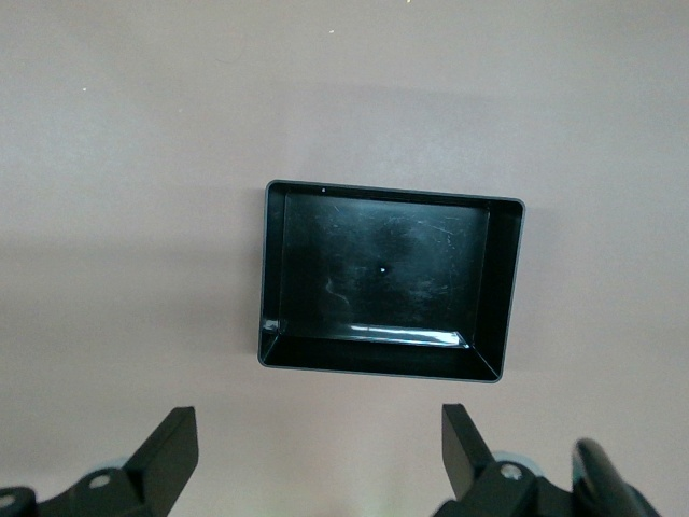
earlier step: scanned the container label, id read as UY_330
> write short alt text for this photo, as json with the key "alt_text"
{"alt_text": "an empty black rectangular tray on a pale surface, with dark gripper fingers at the bottom edge"}
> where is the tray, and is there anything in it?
the black tray is sitting on the pale surface with nothing in it.
> For the point at 455,29 and the point at 243,473, which is farther from the camera?
point at 243,473
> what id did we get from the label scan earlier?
UY_330
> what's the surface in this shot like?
plain, smooth, pale beige-grey
> Guess how far the point at 2,172 is from the lens. (Unit: m)
0.602
